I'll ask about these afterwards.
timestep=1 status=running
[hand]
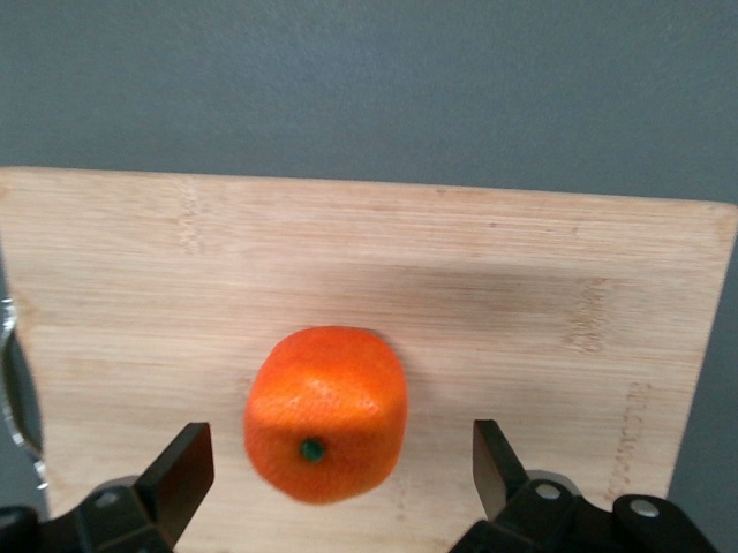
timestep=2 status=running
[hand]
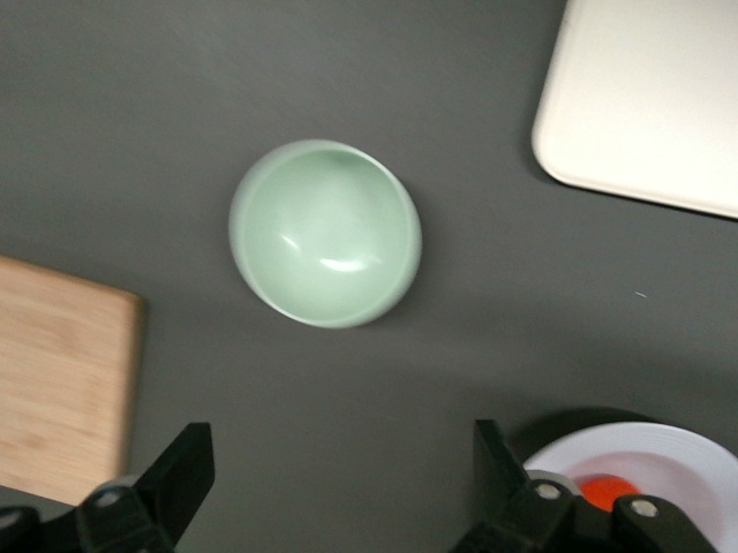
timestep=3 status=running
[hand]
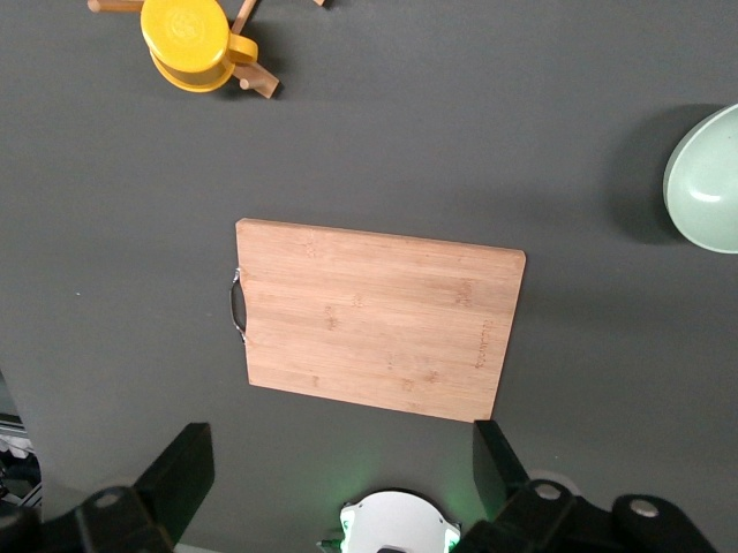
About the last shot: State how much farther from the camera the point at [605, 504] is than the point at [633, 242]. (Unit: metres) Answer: 0.146 m farther.
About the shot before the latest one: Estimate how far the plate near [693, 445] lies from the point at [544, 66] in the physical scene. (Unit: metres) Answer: Approximately 0.327 m.
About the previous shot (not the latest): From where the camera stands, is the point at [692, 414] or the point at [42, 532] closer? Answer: The point at [42, 532] is nearer the lens.
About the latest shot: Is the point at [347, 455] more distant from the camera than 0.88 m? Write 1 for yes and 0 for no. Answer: 0
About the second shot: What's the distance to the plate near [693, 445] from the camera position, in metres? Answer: It's about 0.362 m away.
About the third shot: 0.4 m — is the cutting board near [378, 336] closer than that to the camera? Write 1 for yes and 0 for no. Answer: 0
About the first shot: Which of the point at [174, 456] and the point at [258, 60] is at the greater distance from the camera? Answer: The point at [258, 60] is deeper.
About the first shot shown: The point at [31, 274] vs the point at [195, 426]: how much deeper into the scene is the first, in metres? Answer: The gap is 0.065 m.
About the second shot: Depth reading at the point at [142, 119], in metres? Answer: 0.373 m from the camera.
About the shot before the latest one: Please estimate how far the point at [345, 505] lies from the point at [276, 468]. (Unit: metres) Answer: I'd say 0.078 m.
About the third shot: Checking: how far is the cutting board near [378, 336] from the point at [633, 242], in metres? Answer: Around 0.299 m, point to point.
